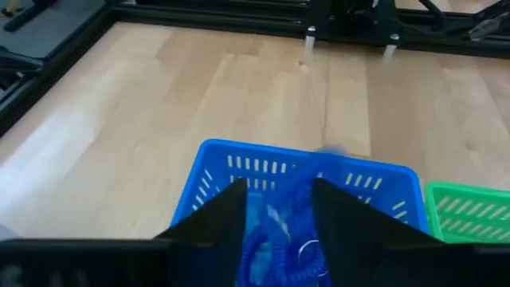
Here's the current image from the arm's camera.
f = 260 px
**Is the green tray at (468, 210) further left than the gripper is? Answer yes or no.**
no

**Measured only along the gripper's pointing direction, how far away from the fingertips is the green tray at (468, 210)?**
5.6 cm

